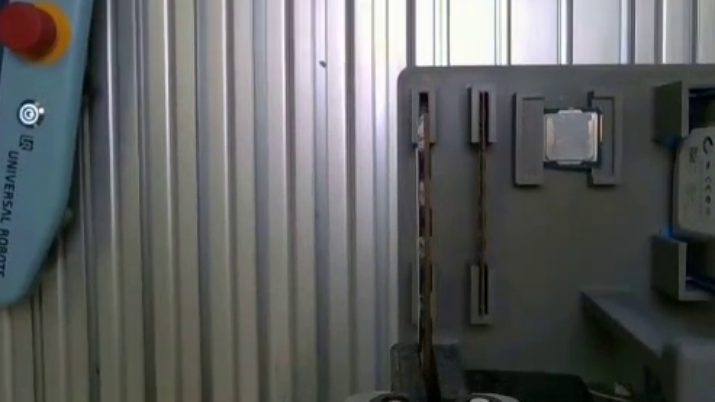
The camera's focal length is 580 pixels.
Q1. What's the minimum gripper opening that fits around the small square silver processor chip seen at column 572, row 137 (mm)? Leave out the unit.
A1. 33

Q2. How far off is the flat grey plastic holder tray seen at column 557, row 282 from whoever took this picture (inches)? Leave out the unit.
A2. 14.3

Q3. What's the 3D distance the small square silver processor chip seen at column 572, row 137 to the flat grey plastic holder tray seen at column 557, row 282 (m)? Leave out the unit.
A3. 0.092

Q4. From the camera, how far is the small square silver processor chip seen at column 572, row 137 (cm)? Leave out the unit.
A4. 35.2

